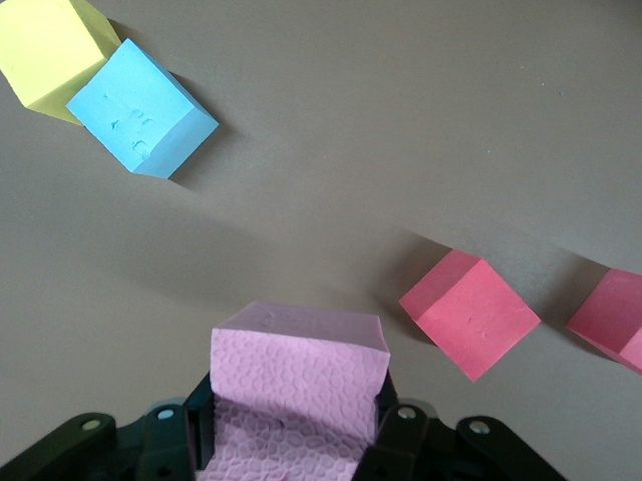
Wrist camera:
point (x=135, y=120) to the pink block @ (x=297, y=376) straight line (cm): 20.8
depth of the pink block @ (x=297, y=376) (cm): 12.4
distance to point (x=623, y=31) minus distance to point (x=377, y=361) (cm): 16.9
Euclidean point (x=391, y=295)–point (x=623, y=31) (cm): 26.6
closest to lens, point (x=391, y=295) or point (x=135, y=120): point (x=135, y=120)
sensor-to-point (x=443, y=407) distance (cm): 32.8
shallower of point (x=273, y=391) and point (x=13, y=331): point (x=273, y=391)
